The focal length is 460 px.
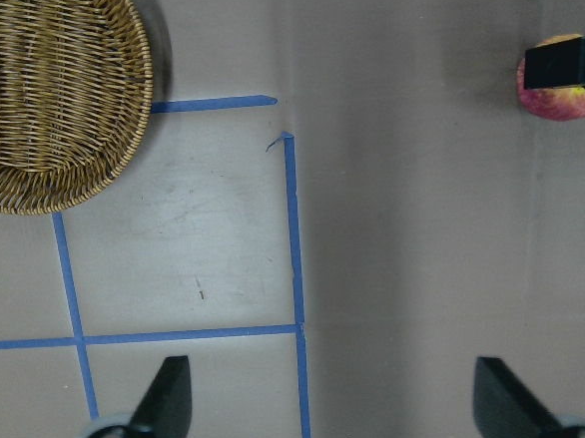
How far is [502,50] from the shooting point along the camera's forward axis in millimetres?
431

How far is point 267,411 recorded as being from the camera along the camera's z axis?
51.3 centimetres

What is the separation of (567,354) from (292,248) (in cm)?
32.1

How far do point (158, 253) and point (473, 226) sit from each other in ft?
1.049

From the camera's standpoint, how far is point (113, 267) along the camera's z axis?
0.472 meters

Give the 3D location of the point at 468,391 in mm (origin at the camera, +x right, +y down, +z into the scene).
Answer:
(193, 189, 511)

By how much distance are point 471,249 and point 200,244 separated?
0.276 meters

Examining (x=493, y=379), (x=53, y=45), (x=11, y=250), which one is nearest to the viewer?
(x=493, y=379)

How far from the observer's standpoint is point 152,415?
0.373ft

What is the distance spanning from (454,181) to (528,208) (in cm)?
8.1

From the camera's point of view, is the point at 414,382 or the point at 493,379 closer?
the point at 493,379

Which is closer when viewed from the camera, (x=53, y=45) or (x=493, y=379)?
(x=493, y=379)

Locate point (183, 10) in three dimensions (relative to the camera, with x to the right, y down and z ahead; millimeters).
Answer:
(-99, -189, 417)

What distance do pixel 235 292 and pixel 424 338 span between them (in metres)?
0.207

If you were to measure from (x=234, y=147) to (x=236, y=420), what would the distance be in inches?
11.91

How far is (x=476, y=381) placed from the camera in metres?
0.144

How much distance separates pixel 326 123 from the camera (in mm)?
442

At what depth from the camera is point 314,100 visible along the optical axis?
17.21 inches

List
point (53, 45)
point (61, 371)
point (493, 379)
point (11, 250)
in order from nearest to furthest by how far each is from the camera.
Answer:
point (493, 379) < point (53, 45) < point (11, 250) < point (61, 371)

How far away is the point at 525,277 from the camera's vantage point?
482 mm

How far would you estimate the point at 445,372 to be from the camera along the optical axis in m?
0.505

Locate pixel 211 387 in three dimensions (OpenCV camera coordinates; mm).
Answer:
(-89, 185, 506)
